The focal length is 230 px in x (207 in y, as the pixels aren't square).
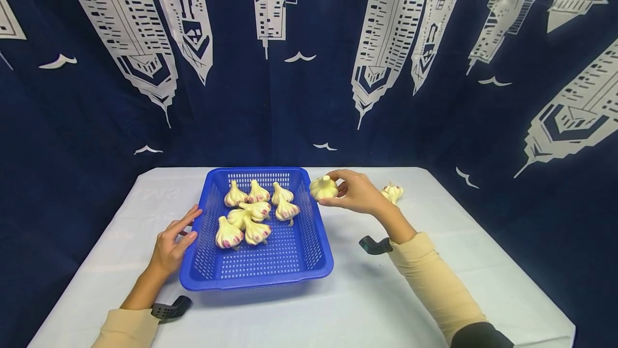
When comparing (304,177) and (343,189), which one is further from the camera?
(304,177)

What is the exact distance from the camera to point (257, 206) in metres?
0.577

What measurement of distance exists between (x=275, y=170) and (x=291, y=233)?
20.0 centimetres

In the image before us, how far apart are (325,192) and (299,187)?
183 mm

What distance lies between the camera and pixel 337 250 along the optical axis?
568 millimetres

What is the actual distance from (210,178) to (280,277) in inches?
12.98

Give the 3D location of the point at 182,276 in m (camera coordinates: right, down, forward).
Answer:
(-0.197, 0.185, 0.377)

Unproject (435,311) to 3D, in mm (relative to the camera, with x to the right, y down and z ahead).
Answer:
(206, 236, 358)

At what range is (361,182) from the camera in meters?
0.428

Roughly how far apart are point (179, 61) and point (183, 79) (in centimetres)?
4.5

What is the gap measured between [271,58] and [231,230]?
0.467 metres

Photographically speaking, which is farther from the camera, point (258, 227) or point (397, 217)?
point (258, 227)

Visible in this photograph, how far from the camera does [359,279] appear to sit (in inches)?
19.69

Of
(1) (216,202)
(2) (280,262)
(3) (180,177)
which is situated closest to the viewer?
(2) (280,262)

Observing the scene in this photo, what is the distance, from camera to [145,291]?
0.385 metres

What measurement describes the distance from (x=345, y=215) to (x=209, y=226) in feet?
1.193

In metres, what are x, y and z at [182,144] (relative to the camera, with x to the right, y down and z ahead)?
(-0.365, -0.101, 0.696)

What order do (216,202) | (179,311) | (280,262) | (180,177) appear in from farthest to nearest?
(180,177) → (216,202) → (280,262) → (179,311)

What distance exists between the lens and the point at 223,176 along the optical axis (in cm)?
62.6

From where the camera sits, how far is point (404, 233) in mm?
398

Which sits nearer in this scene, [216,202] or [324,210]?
[216,202]

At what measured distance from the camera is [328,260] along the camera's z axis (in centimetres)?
42.9

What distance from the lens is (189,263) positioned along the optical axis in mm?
398
